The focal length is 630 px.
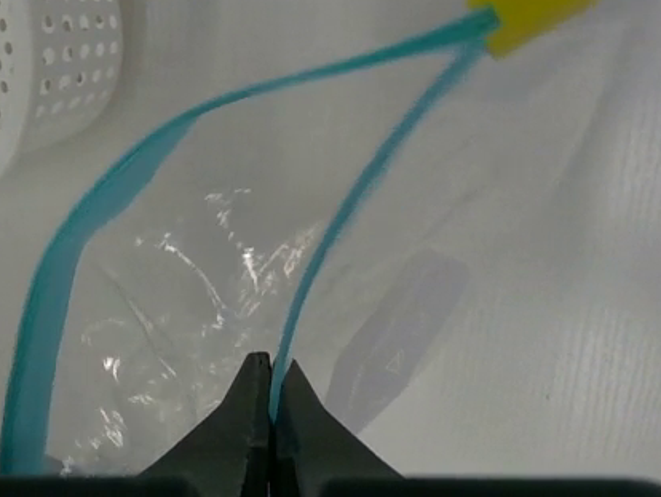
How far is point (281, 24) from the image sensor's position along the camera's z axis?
27.3 cm

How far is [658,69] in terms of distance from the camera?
0.23 metres

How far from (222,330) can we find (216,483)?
25.0 cm

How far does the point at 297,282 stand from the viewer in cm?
29.9

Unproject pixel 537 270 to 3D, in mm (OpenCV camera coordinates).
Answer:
(82, 9, 257)

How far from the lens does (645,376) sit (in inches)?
9.89

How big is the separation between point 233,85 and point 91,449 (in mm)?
245

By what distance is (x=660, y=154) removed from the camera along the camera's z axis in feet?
0.77

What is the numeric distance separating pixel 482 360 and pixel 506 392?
0.056ft

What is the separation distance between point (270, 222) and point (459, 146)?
93mm

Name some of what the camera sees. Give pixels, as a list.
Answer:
- clear bag (187, 291)

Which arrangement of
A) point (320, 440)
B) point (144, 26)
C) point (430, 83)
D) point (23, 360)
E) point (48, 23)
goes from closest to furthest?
point (320, 440) → point (48, 23) → point (430, 83) → point (144, 26) → point (23, 360)

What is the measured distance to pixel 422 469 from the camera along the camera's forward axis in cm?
29.7

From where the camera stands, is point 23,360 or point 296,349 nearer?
point 296,349

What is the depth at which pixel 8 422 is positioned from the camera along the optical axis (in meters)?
0.41

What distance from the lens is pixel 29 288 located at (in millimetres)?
369

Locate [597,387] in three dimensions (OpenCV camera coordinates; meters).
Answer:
(0.108, 0.057, 0.259)

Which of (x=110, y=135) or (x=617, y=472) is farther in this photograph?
(x=110, y=135)
